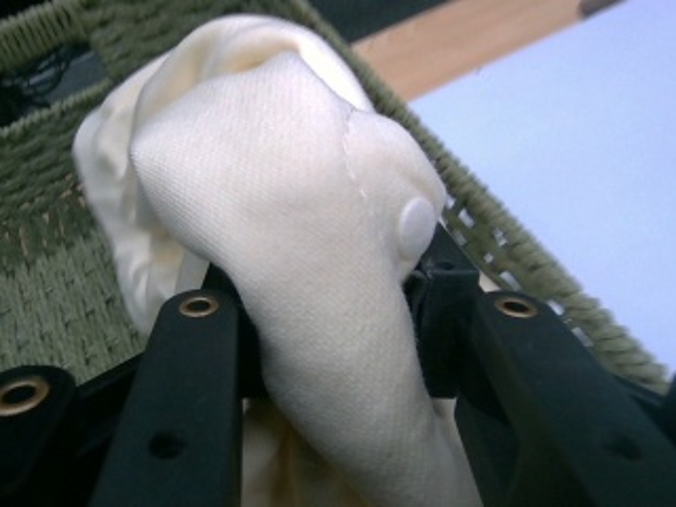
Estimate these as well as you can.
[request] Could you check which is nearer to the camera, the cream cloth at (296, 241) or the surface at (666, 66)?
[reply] Closer: the cream cloth at (296, 241)
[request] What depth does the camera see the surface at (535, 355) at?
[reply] The camera is 6.9 cm from the surface at (535, 355).
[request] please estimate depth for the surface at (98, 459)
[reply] Depth: 6.4 cm.
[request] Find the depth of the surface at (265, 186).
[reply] 8.1 cm, roughly.
